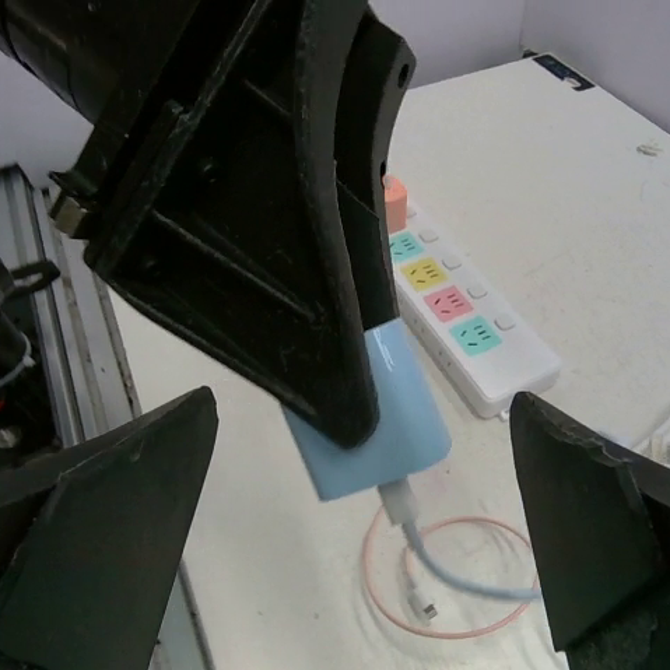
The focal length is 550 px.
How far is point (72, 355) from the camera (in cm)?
50.0
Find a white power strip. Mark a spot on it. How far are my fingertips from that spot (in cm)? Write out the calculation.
Where the fingertips would meet: at (361, 405), depth ~ 14.9 cm
White power strip: at (491, 355), depth ~ 45.6 cm
Forward = object depth - fingertip depth = 45.6 - 14.9 = 30.7 cm
Right of the fingertips ~ 9.5 cm
Down from the fingertips ~ -0.7 cm
Distance = sqrt(forward**2 + right**2 + down**2) = sqrt(30.7**2 + 9.5**2 + (-0.7)**2) = 32.1 cm
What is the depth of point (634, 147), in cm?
68.7
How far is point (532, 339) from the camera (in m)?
0.467
